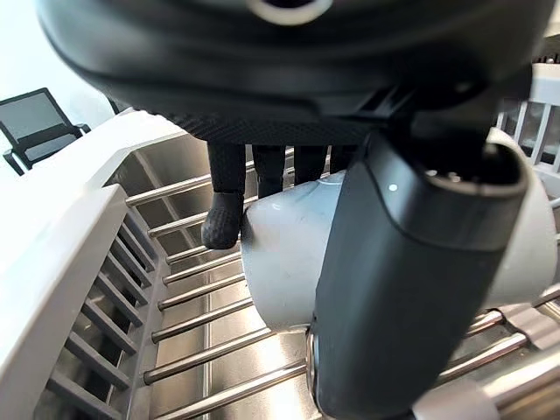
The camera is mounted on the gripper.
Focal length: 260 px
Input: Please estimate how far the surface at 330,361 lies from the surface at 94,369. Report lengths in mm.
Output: 131 millimeters
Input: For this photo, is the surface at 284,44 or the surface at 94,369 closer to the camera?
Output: The surface at 284,44
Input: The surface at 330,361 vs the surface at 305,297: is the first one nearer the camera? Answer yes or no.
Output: Yes
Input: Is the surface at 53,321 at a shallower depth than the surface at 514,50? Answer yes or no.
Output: No
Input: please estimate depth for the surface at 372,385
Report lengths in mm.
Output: 62 millimeters
